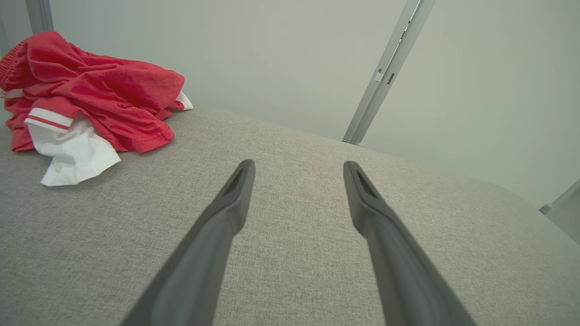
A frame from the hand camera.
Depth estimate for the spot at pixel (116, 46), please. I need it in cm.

63.7

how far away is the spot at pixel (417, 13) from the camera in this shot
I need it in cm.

59.7

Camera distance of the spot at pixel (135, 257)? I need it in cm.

17.7

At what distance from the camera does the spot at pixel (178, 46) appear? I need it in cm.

63.9

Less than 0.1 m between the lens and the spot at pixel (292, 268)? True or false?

False.

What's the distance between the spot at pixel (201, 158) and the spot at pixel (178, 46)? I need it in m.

0.518

